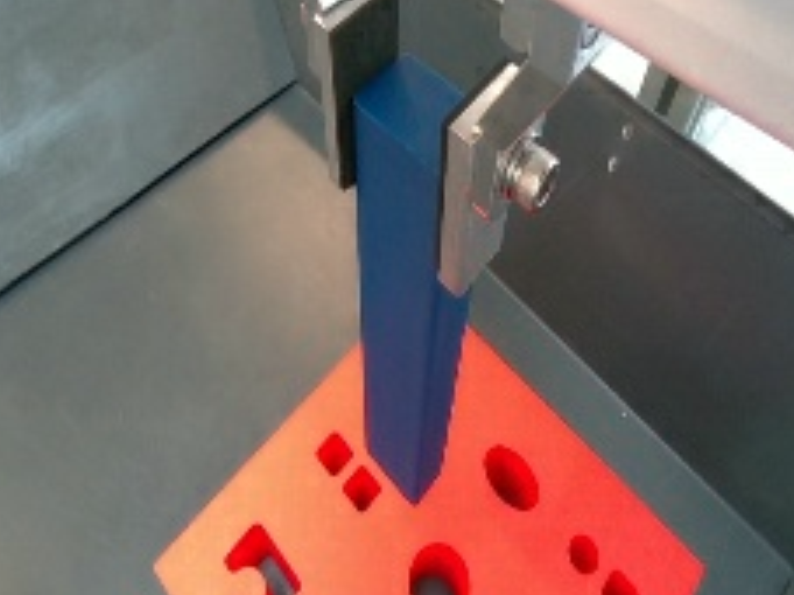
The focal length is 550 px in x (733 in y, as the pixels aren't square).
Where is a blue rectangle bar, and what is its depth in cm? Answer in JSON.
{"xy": [410, 330], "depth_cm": 17.0}
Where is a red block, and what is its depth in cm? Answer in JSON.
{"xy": [306, 586], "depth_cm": 30.7}
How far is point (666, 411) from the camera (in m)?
0.40
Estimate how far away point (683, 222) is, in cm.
35.2
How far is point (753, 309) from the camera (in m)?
0.34
